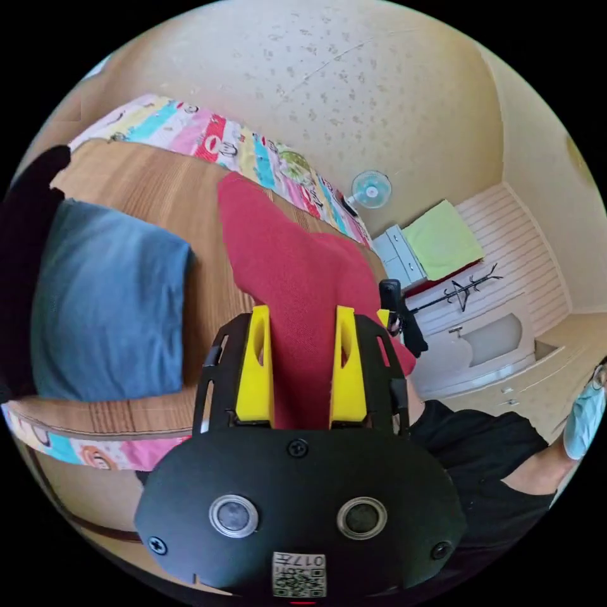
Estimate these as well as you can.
> Under 1 m from the camera, point (x=428, y=322)?
no
> Can you tell me which is farther away, point (x=274, y=186) or point (x=300, y=171)?
point (x=300, y=171)
> In this picture, how far from the camera is point (x=331, y=151)? [m]
around 1.21 m
> Could you estimate how much farther point (x=331, y=165) is from the camera than point (x=291, y=152)? [m]
around 0.33 m
> What's the straight distance from point (x=331, y=165) over to point (x=331, y=151)? [m]
around 0.16 m
> Tell me the distance from the viewpoint to point (x=423, y=183). [m]
around 1.64 m
> If you measured straight from point (x=428, y=322) to point (x=300, y=171) with a ruler, what would you get? [m]
around 2.57 m
